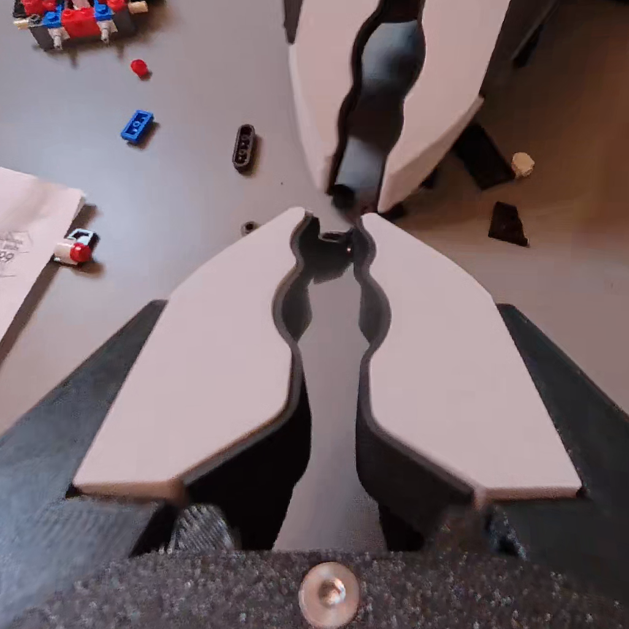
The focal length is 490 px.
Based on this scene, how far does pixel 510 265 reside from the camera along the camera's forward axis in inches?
7.42

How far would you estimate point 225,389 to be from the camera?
0.258ft

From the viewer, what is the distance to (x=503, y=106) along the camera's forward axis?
216mm

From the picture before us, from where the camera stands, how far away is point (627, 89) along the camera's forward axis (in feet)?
0.705

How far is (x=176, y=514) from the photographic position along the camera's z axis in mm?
66

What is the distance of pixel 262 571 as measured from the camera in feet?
0.180

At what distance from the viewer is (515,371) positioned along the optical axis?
0.080 metres

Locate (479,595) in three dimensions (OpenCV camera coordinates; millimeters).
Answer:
(17, 27, 52)

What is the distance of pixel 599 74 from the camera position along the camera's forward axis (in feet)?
0.721

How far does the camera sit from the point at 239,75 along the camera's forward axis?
233 millimetres

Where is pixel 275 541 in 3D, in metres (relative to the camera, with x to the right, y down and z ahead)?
(-0.011, 0.067, 0.162)
